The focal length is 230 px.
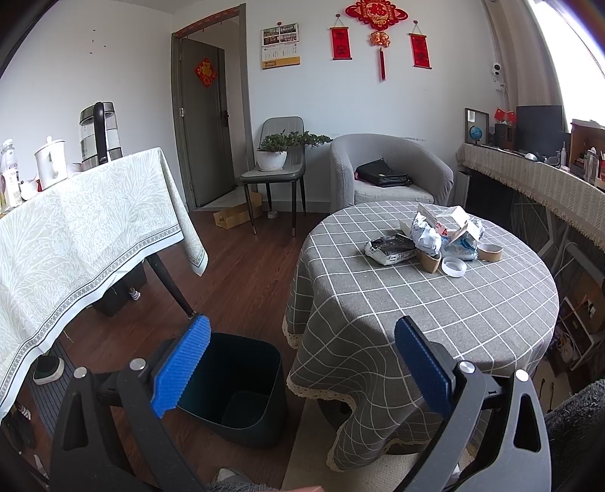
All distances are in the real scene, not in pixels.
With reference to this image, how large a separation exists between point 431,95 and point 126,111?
2449mm

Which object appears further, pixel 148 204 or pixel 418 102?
pixel 418 102

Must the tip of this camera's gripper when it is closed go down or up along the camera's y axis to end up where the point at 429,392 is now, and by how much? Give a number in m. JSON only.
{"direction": "down", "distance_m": 0.020}

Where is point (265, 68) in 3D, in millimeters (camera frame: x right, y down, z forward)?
(-287, -1486, 1448)

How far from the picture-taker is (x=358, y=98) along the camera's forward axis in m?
1.443

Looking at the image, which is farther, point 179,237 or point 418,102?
point 418,102

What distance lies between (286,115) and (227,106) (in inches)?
55.73

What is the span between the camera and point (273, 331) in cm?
87.1

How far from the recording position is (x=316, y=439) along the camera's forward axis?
489 mm

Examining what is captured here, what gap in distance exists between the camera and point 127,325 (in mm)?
873

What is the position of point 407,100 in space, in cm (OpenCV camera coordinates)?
(80.9, -113.7, 134.5)

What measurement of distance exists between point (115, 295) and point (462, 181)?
2361 millimetres

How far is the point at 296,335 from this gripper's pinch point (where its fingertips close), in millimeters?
325

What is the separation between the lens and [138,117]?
1408 millimetres

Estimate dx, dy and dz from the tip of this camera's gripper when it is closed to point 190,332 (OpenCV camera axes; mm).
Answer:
(-49, 1, -41)

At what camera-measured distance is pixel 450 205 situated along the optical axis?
5.322 ft

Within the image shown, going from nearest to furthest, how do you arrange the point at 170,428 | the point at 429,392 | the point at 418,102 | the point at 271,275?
the point at 429,392
the point at 170,428
the point at 271,275
the point at 418,102

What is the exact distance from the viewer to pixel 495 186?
120.7 centimetres

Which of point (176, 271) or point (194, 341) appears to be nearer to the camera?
point (194, 341)

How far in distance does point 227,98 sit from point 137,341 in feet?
9.431

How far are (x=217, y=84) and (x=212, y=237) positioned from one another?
2035 millimetres

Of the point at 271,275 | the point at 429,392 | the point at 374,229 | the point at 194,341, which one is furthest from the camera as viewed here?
the point at 271,275

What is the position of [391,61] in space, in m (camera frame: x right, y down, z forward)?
(0.689, -1.424, 1.215)

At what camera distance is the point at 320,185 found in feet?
6.021

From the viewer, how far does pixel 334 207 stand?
4.401 ft

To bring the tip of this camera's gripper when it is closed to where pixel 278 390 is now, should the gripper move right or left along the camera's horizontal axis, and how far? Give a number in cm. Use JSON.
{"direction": "left", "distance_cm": 4.6}

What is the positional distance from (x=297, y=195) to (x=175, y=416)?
1762mm
